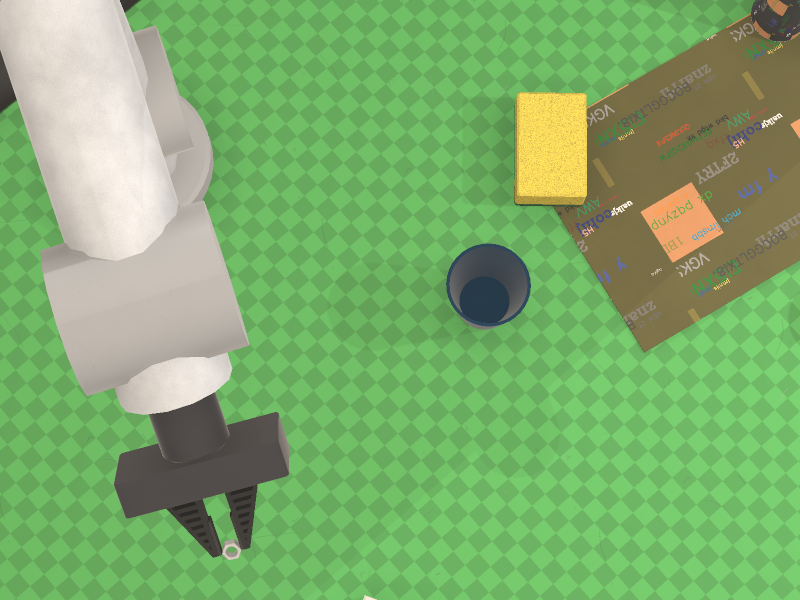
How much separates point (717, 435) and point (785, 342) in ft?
0.354

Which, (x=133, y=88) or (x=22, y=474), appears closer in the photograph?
(x=133, y=88)

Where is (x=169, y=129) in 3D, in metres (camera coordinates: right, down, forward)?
(-0.189, -0.140, 1.489)

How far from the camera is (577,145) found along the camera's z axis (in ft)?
5.447

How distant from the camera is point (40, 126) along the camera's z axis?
1.217 meters

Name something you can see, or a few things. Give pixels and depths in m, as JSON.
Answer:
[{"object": "cup", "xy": [488, 285], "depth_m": 1.673}]

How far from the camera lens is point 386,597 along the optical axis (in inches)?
63.88

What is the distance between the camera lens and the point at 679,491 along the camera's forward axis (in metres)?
1.641

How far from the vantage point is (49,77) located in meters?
1.203

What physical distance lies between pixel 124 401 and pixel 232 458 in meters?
0.086

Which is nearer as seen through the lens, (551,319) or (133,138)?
(133,138)

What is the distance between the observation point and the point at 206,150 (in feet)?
5.465

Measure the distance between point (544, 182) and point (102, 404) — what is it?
451mm

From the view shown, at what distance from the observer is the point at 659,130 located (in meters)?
1.704

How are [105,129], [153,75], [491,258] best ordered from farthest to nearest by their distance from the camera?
1. [491,258]
2. [153,75]
3. [105,129]

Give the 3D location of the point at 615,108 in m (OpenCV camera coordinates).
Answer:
(0.203, -0.180, 1.708)

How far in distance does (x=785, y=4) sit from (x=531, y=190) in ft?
0.923

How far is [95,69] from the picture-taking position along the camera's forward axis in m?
1.208
